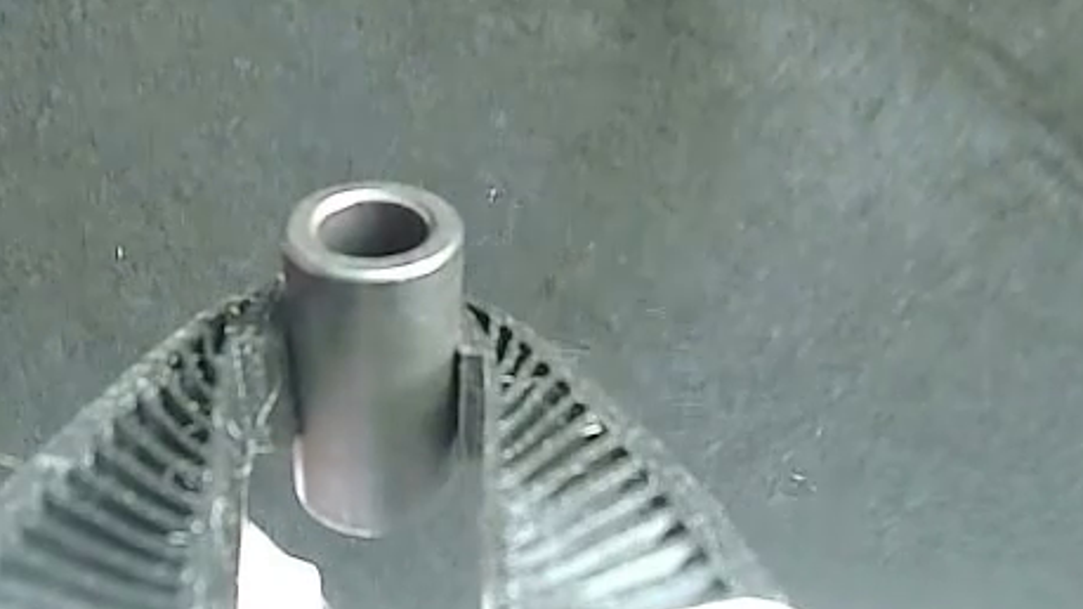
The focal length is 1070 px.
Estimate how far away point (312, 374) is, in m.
0.116
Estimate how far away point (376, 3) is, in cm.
25.0
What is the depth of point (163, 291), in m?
0.246
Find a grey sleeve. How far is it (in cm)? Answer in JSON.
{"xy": [371, 291], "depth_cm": 10.7}
